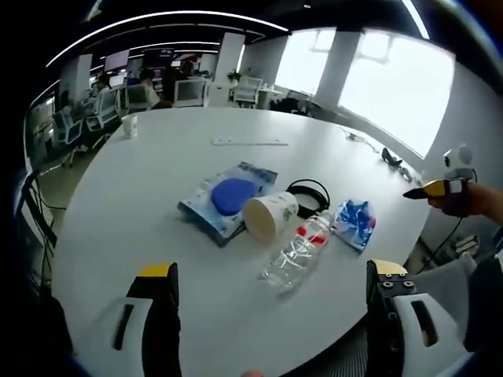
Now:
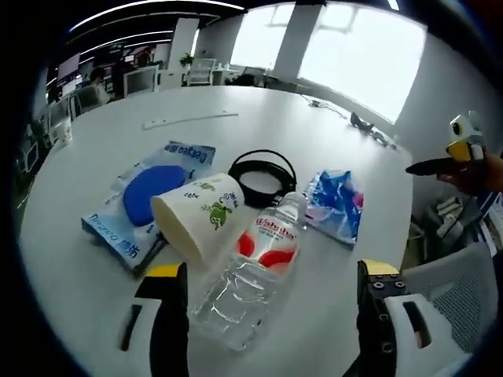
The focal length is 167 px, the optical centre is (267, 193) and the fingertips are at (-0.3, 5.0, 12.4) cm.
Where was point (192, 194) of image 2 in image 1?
[274, 201]
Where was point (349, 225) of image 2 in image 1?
[359, 236]
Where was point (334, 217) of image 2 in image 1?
[350, 230]
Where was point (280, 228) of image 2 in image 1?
[320, 227]
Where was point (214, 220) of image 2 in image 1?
[284, 217]
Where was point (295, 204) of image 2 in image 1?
[327, 217]
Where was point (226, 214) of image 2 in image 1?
[289, 216]
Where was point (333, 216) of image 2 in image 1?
[350, 229]
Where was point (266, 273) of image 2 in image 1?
[309, 252]
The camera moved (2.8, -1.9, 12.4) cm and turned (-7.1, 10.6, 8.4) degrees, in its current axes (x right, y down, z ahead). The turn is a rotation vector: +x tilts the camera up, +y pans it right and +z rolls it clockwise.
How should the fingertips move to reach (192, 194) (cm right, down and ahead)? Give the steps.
In image 1: (274, 201)
Lens distortion: too large to triangulate
Depth ~ 13.4 cm
Right of the camera ~ -6.5 cm
Down from the camera ~ 0.1 cm
From the fingertips = (right, down, depth) - fingertips = (-6.5, 0.1, 13.4) - (-0.3, 5.0, 12.4) = (-6.2, -4.9, 1.0) cm
Would the fingertips close on that exact spot? no
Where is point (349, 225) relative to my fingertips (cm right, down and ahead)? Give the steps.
In image 1: (359, 236)
Lens distortion: too large to triangulate
Depth ~ 19.8 cm
Right of the camera ~ 10.8 cm
Down from the camera ~ 4.2 cm
From the fingertips = (right, down, depth) - fingertips = (10.8, 4.2, 19.8) - (-0.3, 5.0, 12.4) = (11.1, -0.8, 7.4) cm
Would the fingertips close on that exact spot? no
